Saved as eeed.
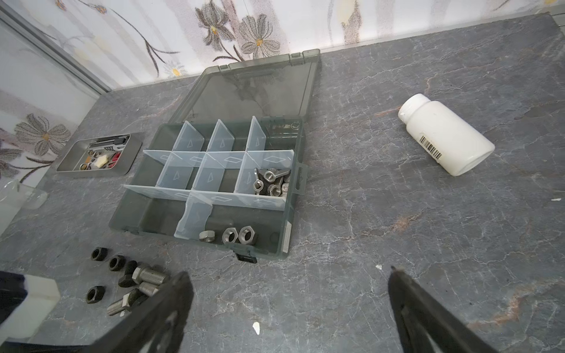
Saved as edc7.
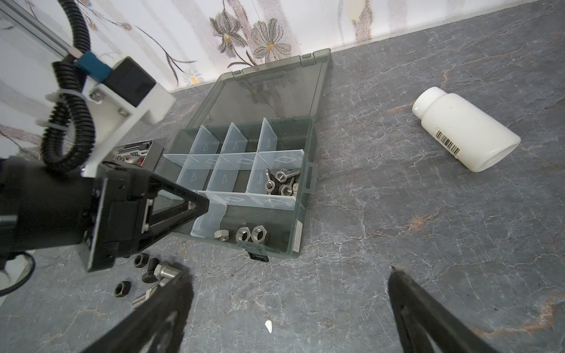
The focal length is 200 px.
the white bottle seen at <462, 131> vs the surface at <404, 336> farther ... The white bottle seen at <462, 131>.
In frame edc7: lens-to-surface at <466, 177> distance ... 24cm.
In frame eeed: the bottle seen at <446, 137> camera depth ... 24cm.
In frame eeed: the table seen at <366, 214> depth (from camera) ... 26cm.
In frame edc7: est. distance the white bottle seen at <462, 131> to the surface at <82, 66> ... 36cm.
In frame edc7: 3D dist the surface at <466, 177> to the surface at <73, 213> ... 38cm.
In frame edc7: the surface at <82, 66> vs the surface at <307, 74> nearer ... The surface at <82, 66>.
